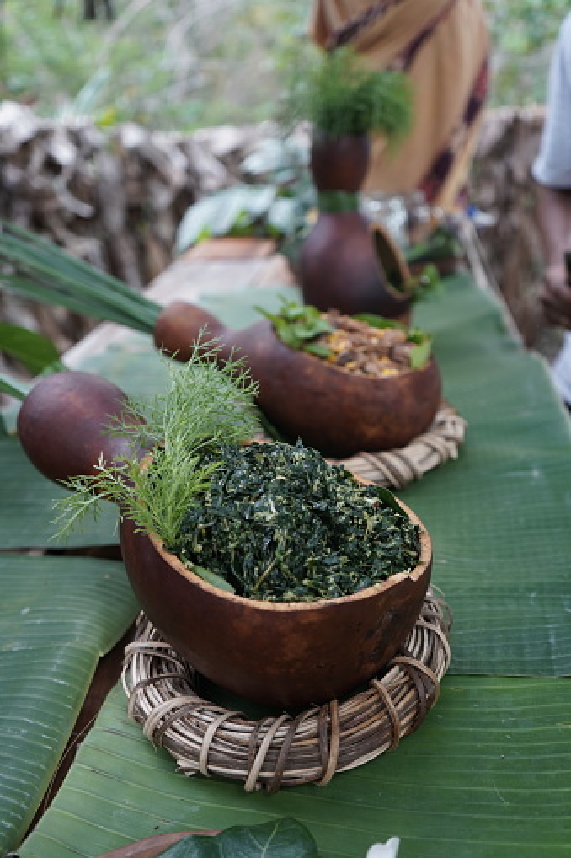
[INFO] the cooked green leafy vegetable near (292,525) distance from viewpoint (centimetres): 75.9
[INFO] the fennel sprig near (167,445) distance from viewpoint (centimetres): 78.6
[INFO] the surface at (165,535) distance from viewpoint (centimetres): 77.5
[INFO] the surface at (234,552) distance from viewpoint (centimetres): 75.9
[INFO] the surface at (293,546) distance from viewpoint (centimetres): 75.3
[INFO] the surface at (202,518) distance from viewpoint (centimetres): 76.9
